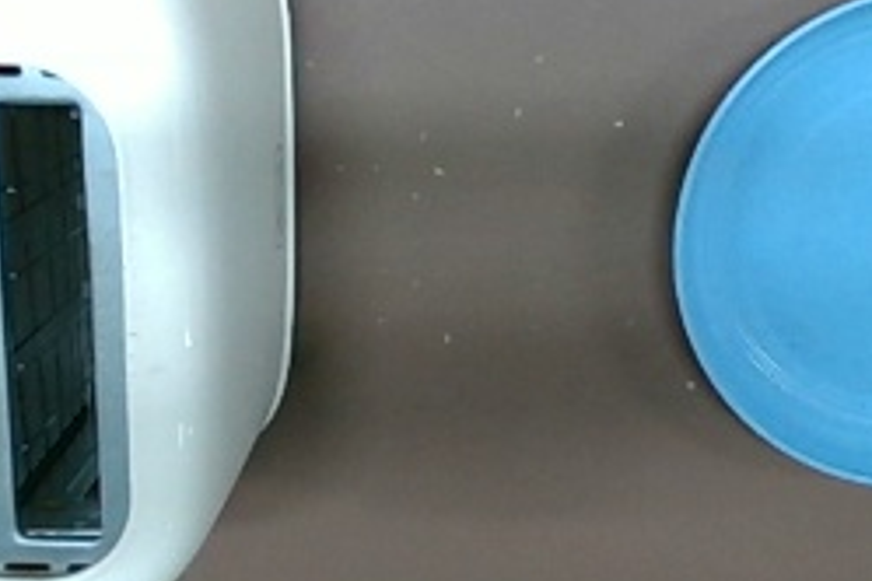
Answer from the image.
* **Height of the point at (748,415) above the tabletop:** 2 cm
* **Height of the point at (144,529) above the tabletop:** 16 cm
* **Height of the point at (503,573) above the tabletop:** 0 cm
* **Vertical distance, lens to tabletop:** 52 cm
